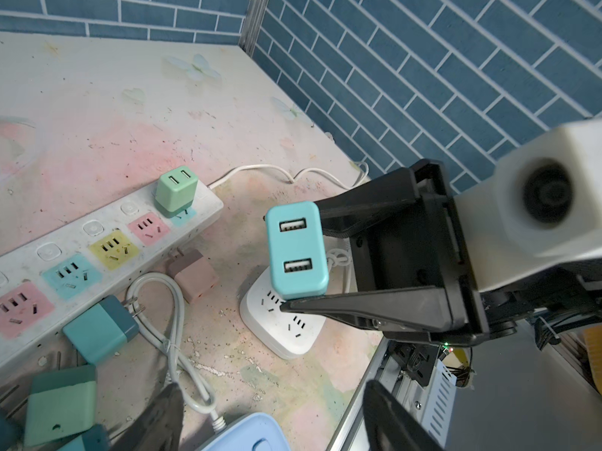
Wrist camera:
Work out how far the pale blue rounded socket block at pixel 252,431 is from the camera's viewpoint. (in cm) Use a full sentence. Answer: In camera coordinates, the pale blue rounded socket block at pixel 252,431 has a depth of 21.5 cm.
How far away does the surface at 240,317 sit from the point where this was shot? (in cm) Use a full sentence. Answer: The depth of the surface at 240,317 is 30.0 cm.
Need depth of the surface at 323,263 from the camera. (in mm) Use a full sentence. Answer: The camera sees the surface at 323,263 at a depth of 113 mm.
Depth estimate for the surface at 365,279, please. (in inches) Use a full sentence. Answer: The camera sees the surface at 365,279 at a depth of 7.4 in.
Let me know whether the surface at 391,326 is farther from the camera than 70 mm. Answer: Yes.
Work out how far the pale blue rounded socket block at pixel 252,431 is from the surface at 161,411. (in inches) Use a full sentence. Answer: As the crow flies, the pale blue rounded socket block at pixel 252,431 to the surface at 161,411 is 7.6 in.
